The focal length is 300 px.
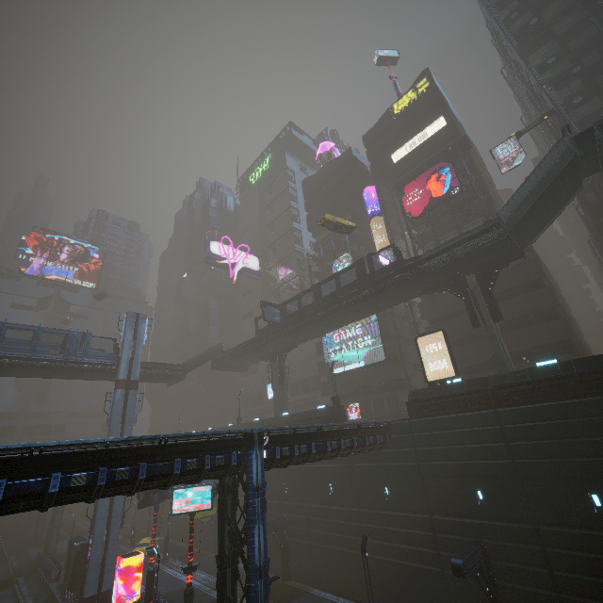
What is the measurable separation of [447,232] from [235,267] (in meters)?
43.3

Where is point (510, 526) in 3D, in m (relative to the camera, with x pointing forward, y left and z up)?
(17.08, -11.82, -12.73)

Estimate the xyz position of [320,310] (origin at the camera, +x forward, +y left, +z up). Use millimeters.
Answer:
(32781, -2100, -973)

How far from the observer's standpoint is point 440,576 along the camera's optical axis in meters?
19.0

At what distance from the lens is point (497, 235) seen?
21.9 m

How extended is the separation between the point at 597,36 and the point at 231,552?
5150 cm

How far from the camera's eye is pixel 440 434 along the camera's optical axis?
20781 mm

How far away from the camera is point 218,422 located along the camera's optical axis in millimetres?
69375

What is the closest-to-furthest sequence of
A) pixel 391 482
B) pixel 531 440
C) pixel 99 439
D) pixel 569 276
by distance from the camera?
pixel 99 439 → pixel 531 440 → pixel 391 482 → pixel 569 276

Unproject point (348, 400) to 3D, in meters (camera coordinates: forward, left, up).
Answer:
(39.78, -6.15, -13.12)

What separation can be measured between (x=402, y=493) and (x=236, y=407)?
5473 cm

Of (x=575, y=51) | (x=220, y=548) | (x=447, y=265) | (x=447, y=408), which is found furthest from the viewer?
(x=575, y=51)

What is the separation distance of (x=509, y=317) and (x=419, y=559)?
857 inches

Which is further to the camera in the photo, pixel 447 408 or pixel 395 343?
pixel 395 343

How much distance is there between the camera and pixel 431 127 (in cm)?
3906

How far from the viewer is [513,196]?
2173 centimetres

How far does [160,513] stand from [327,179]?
202 ft

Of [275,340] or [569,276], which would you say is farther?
[569,276]

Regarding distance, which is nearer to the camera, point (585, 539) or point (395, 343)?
point (585, 539)

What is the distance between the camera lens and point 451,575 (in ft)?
60.9

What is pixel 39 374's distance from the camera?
3147cm

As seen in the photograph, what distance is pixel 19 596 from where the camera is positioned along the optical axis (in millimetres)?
32125

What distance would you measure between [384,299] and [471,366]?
11.7 meters
